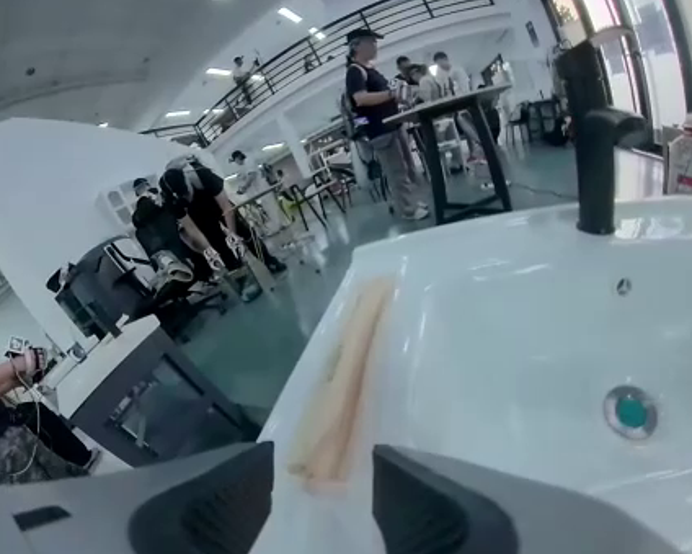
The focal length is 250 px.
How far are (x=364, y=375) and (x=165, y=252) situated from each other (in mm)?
2217

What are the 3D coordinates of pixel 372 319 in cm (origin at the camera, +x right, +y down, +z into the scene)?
(2.5, 3.8, 22.1)

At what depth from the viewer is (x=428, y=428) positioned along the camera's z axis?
0.126 m

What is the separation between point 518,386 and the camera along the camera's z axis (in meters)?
0.128

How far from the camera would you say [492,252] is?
247 millimetres

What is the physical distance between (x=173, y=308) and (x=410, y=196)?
2.160 metres

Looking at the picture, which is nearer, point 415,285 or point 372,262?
point 415,285

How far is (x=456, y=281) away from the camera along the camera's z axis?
23.2cm

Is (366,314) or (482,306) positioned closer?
(482,306)

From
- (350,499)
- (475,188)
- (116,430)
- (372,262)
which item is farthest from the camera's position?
(475,188)

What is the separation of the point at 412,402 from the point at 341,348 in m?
0.075

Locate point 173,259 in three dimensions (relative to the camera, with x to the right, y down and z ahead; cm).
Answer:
(-138.2, -18.9, 173.7)

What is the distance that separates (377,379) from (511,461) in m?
0.102

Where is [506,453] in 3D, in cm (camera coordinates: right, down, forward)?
(9.6, 9.6, 10.7)

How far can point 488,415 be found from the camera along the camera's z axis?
0.121m

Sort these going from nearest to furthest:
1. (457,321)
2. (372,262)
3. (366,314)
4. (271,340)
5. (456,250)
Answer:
(457,321)
(366,314)
(456,250)
(372,262)
(271,340)

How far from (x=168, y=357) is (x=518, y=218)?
0.904m

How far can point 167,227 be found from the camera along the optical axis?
5.808 feet

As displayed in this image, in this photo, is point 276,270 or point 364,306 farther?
point 276,270

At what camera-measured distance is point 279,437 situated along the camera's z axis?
5.84 inches

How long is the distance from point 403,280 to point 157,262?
88.17 inches

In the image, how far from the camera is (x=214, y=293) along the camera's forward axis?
2146 millimetres

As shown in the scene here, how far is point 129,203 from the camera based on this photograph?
8.405 feet
